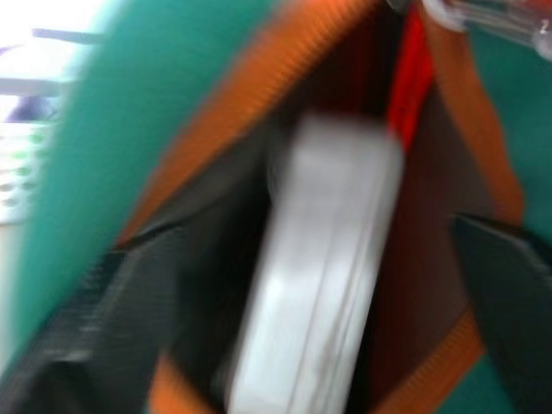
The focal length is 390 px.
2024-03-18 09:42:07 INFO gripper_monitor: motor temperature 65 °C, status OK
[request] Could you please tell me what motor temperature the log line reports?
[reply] 65 °C
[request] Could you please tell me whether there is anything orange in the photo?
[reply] Yes, there is.
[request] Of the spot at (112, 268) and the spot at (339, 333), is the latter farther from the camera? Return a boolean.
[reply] True
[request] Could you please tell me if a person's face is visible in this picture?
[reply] No, there is no face visible in the picture.
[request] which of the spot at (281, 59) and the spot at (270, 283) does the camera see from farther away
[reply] The spot at (270, 283).
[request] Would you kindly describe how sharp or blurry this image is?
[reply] The image is quite blurry throughout.
